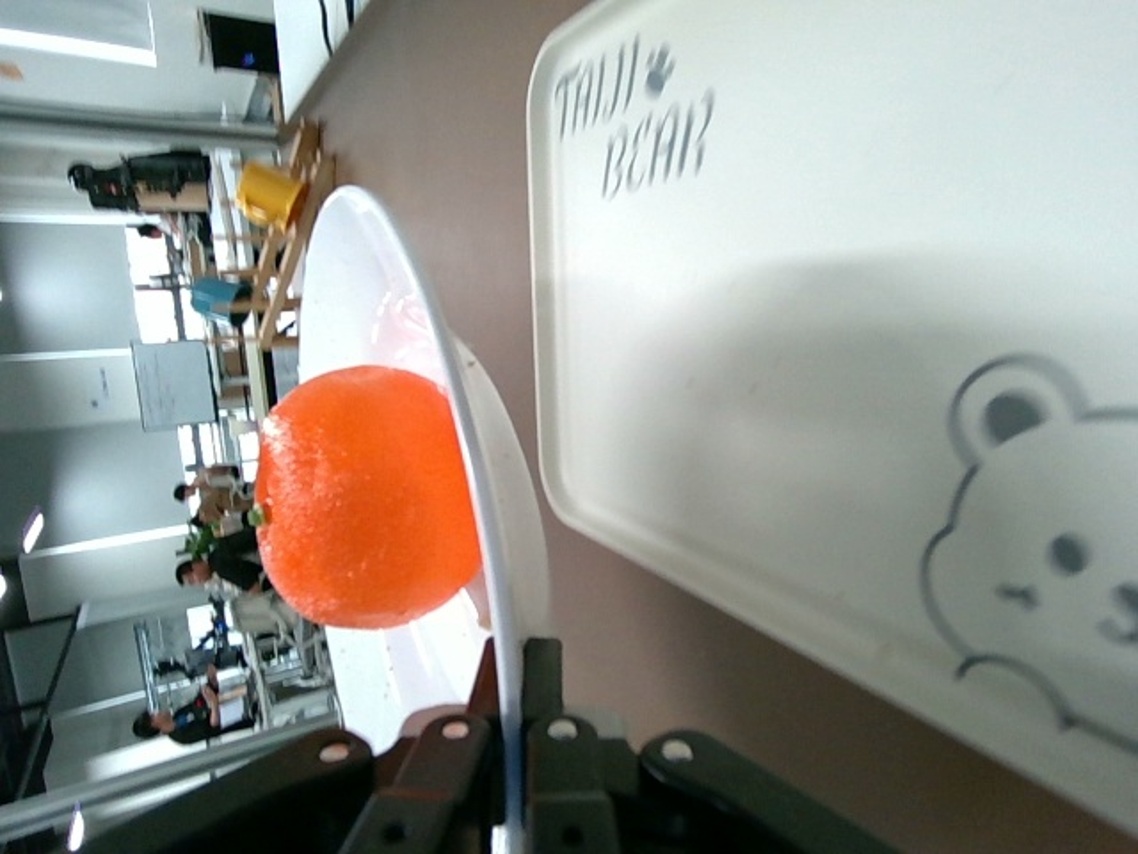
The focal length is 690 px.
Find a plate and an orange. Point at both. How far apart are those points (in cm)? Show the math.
Plate: pixel (368, 312), depth ≈ 23.1 cm
Orange: pixel (368, 534), depth ≈ 16.3 cm
Offset across the image ≈ 6.8 cm
Depth offset = 23.1 − 16.3 = 6.8 cm
Distance = √(offset across the image² + depth offset²) = √(6.8² + 6.8²) = 9.6 cm
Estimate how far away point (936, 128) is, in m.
0.194
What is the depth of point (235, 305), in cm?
100.7
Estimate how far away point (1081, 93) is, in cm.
16.4
